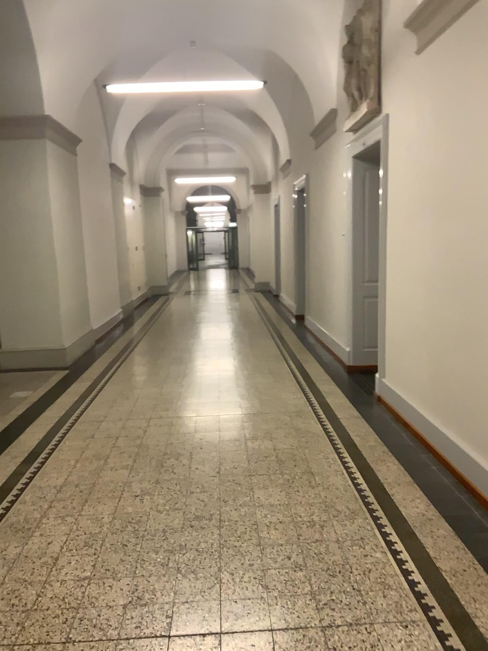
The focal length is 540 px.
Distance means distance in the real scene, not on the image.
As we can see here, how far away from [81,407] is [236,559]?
2.76 m

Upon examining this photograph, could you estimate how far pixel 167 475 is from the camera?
3514mm

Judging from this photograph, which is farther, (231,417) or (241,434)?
(231,417)

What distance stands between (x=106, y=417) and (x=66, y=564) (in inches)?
83.1

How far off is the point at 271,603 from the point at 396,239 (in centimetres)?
299

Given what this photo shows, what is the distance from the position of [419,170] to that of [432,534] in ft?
8.02

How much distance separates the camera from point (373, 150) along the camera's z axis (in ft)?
15.6

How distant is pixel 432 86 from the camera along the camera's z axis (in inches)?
140

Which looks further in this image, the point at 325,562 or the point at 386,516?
the point at 386,516

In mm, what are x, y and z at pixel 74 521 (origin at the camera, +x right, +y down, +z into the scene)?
(-929, 1114, 2979)

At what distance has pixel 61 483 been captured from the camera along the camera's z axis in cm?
344

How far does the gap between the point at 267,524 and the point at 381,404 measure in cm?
221

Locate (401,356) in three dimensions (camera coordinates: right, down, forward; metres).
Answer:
(1.31, 0.31, 4.48)

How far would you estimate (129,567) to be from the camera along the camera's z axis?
255 centimetres

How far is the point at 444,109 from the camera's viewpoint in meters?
3.40

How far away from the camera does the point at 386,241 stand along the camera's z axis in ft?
14.6

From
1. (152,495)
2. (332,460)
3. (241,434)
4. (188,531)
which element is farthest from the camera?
(241,434)

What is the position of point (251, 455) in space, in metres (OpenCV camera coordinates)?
(0.06, 0.96, 3.80)

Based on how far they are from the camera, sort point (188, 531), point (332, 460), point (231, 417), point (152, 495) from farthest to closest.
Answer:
point (231, 417) > point (332, 460) > point (152, 495) > point (188, 531)

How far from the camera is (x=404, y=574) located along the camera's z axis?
243cm

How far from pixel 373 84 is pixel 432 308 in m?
2.18

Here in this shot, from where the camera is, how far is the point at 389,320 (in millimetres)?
4613

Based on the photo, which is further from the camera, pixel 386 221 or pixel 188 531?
pixel 386 221
